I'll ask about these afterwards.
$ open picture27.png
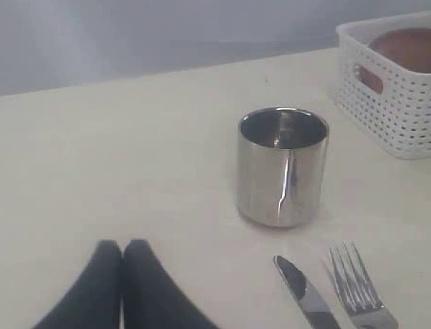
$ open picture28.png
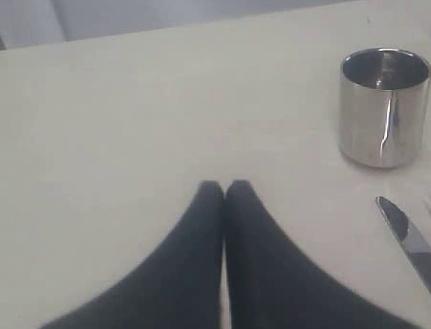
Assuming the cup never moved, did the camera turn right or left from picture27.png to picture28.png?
left
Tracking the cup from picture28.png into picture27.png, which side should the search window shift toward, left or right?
left
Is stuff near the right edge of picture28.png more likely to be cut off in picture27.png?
no
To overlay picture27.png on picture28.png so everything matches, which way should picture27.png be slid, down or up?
up
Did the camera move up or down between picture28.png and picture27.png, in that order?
up
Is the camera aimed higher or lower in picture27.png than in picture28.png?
higher
